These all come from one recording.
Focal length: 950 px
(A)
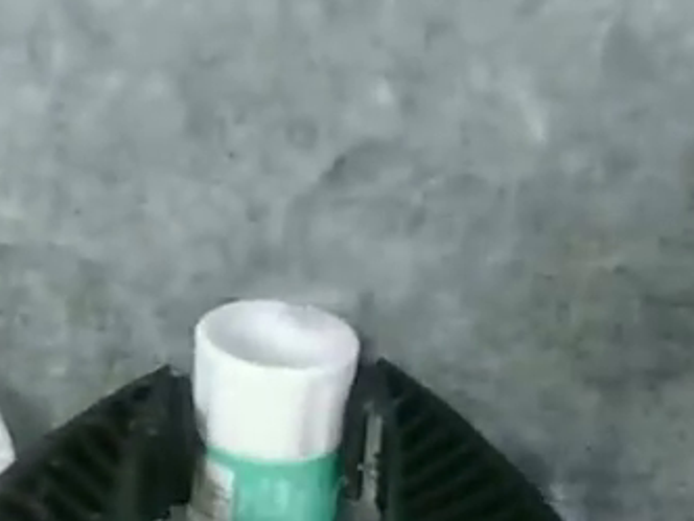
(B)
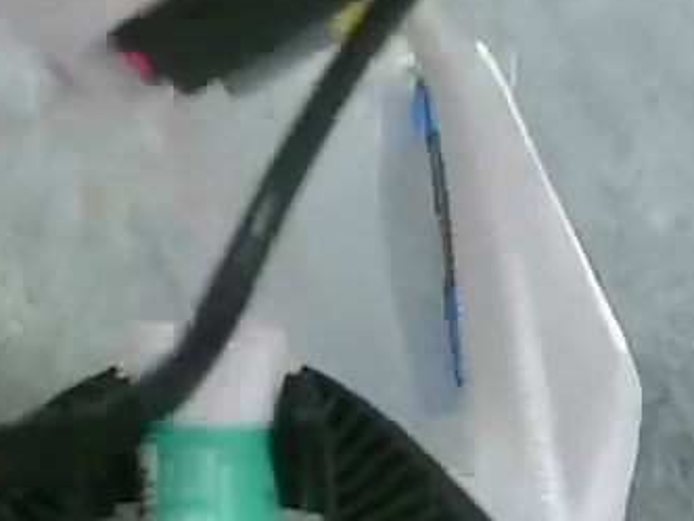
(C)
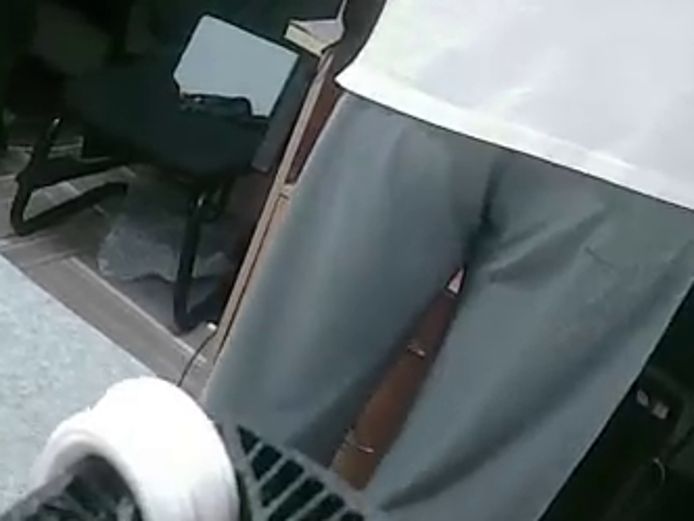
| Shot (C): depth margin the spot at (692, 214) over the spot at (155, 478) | 67.8 centimeters |
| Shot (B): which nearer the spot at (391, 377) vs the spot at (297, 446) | the spot at (297, 446) |
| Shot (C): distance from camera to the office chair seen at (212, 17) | 188.7 centimeters |
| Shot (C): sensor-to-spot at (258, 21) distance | 188.9 centimeters |
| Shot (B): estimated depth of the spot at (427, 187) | 32.3 centimeters |
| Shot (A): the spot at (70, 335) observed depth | 12.0 centimeters |
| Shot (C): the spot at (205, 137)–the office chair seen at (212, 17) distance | 26.4 centimeters |
